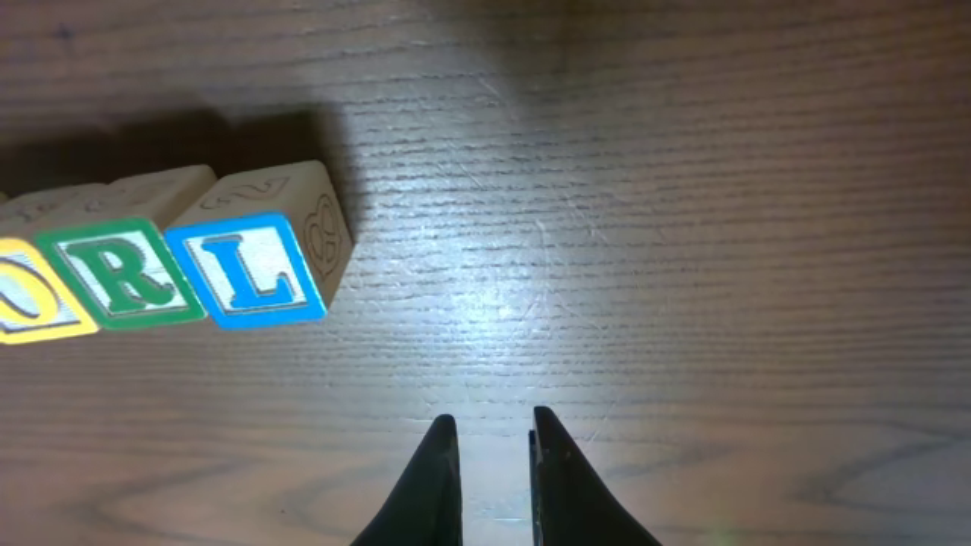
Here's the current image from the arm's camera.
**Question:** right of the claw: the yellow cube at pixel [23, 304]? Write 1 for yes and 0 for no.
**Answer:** 0

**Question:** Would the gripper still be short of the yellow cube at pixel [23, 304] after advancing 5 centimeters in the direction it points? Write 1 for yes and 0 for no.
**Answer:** 0

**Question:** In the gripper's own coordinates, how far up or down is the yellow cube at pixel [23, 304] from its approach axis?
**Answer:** up: 1.3 centimeters

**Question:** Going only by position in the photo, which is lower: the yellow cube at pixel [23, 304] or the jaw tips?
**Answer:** the jaw tips

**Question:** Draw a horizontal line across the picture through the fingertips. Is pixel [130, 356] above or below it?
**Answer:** above

